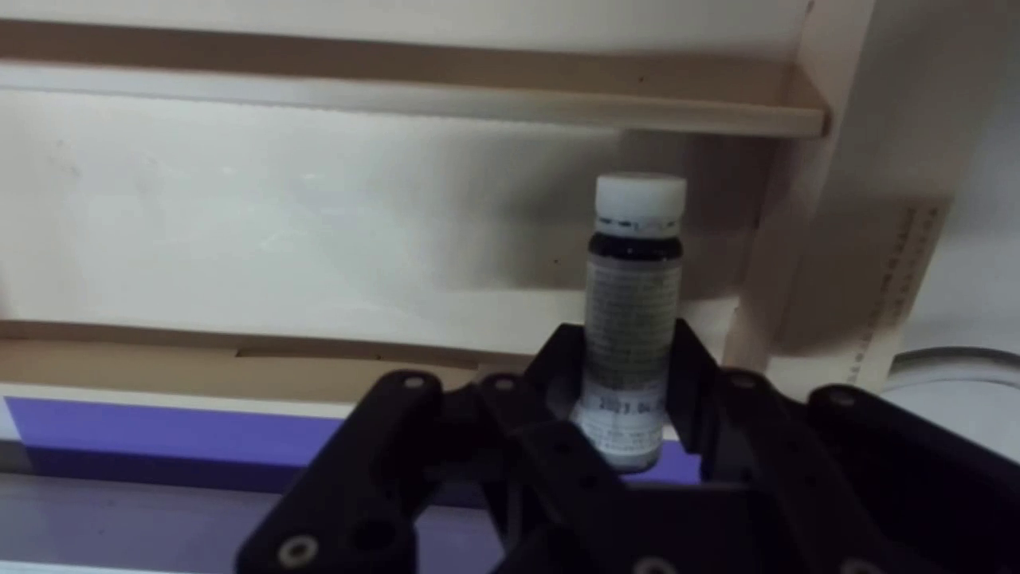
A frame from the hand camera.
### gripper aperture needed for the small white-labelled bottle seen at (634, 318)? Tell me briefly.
The small white-labelled bottle seen at (634, 318): about 0.9 inches.

